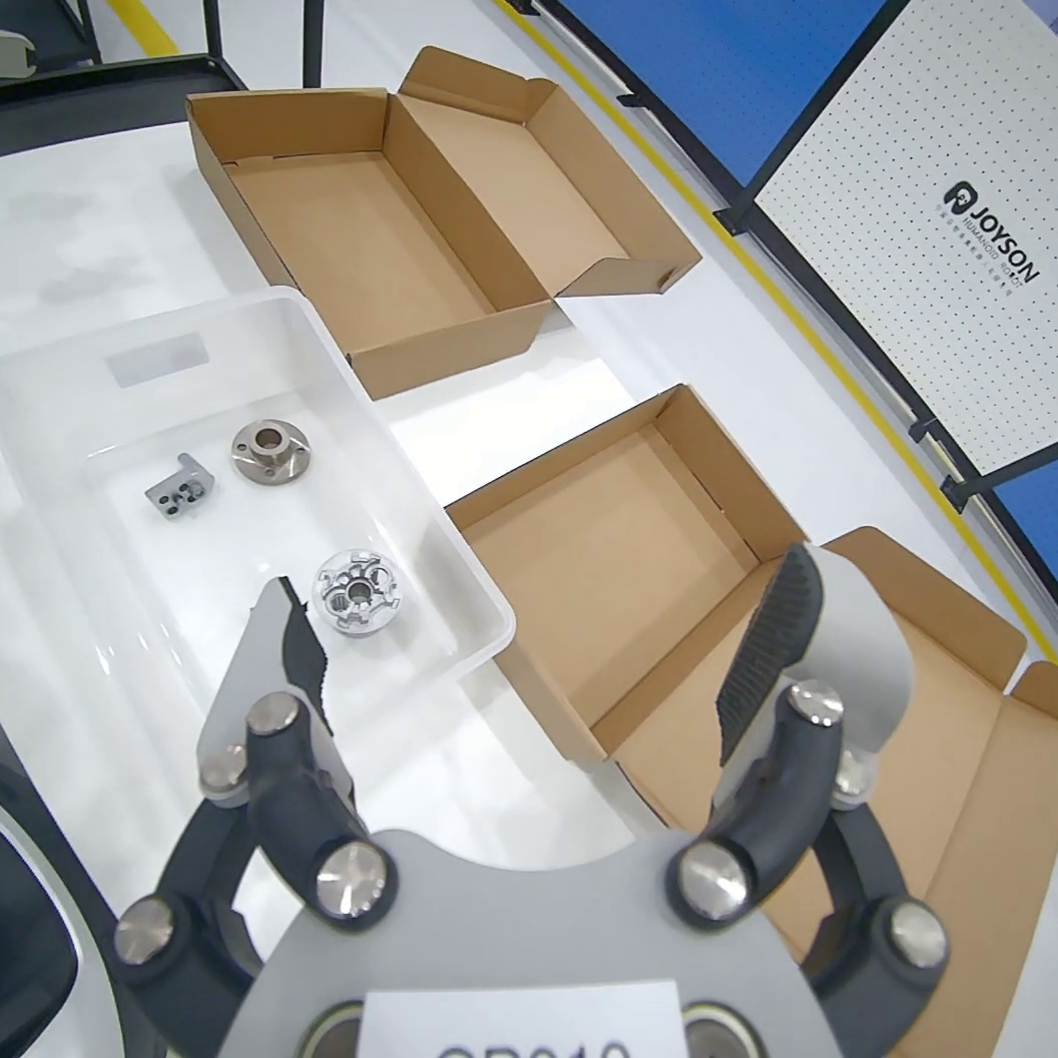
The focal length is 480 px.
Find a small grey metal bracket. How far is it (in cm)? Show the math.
Location: (188, 486)
Edge pixels: (160, 511), (201, 466)
Size in pixels = √((201 - 160)² + (511 - 466)²) = 61 px
True size ≈ 4.1 cm
Depth = focal length × true size / size in pixels = 480 × 4.1 / 61 = 32.3 cm
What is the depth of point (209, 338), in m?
0.322
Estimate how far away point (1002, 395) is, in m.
1.520
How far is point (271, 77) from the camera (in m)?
1.238
